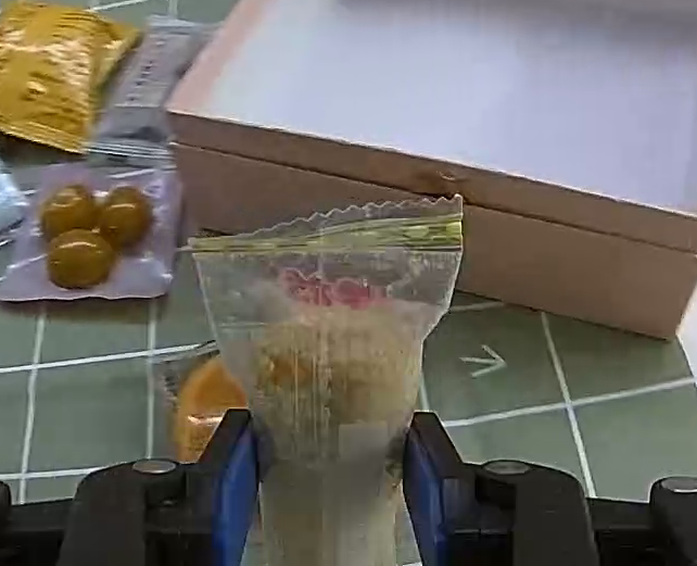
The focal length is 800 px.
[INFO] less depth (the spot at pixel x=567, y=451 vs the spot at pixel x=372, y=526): The spot at pixel x=372, y=526
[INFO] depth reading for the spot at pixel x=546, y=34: 0.386 m
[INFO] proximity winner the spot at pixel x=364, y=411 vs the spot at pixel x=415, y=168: The spot at pixel x=364, y=411
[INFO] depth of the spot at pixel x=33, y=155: 0.372 m
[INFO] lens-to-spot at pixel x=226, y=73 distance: 0.313 m
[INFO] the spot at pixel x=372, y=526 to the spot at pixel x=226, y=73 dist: 0.229 m
